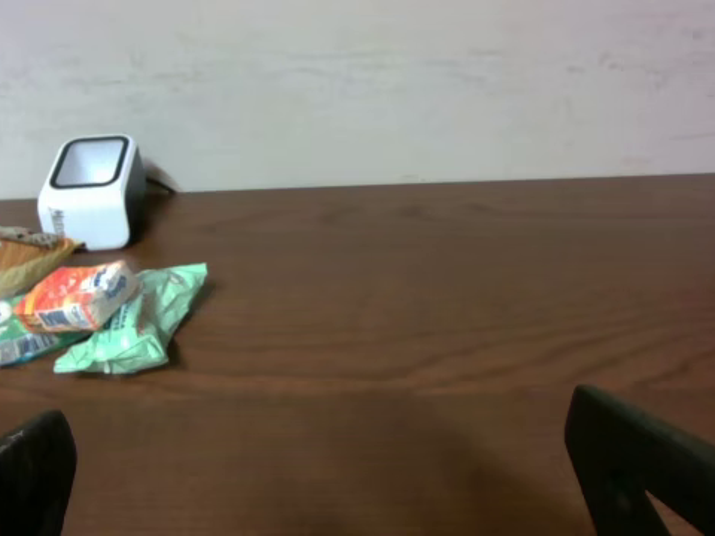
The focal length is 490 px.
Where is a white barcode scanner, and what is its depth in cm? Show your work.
Position in the image: (91, 206)
Edge pixels: (40, 192), (145, 192)
Size in pixels = 145 - 40 = 105 px
Real size ≈ 10.3 cm
Distance = focal length × real size / size in pixels = 490 × 10.3 / 105 = 48.1 cm
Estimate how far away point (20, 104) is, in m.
0.56
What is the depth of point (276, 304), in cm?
40.2
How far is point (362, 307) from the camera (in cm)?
39.4
